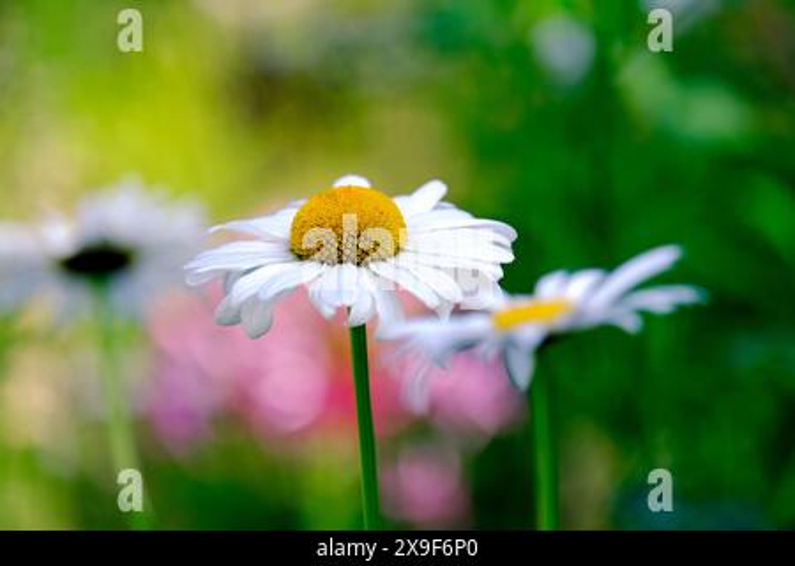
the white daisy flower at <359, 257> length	6.4 centimetres
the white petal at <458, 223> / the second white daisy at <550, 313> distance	3.7 centimetres
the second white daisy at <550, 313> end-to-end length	6.4 centimetres
